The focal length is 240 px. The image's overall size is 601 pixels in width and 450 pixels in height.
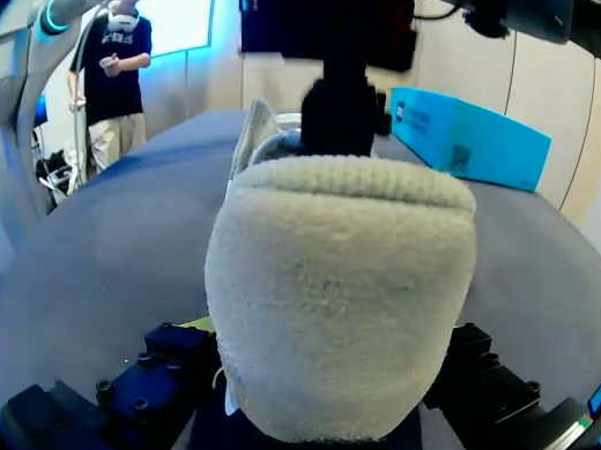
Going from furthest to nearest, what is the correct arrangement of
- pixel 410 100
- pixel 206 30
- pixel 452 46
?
pixel 206 30 → pixel 452 46 → pixel 410 100

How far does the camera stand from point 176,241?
0.20 meters

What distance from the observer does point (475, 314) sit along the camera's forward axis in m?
0.14

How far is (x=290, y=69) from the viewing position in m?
1.47

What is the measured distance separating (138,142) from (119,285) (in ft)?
4.41

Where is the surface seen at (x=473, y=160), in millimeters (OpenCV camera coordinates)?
(307, -116, 345)

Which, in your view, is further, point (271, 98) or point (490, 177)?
point (271, 98)

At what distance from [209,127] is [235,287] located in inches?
25.40

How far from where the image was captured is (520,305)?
0.458ft

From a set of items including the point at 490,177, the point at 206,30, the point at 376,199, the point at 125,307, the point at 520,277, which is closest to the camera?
the point at 376,199

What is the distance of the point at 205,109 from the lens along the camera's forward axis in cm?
176.1

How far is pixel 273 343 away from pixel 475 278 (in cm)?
20.2

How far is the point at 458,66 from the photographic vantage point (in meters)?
1.26

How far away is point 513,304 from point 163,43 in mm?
2350

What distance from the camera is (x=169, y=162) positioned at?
37.8 cm

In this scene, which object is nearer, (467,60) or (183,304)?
(183,304)

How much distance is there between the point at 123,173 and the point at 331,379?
0.46m

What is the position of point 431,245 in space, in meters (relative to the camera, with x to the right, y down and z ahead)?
(0.028, 0.004, 0.046)

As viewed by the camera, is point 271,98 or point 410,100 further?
point 271,98

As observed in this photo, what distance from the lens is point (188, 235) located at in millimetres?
213

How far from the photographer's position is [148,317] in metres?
0.14

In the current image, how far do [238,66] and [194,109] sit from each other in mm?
506

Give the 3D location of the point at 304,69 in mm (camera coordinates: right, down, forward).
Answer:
(8, -1064, 1427)
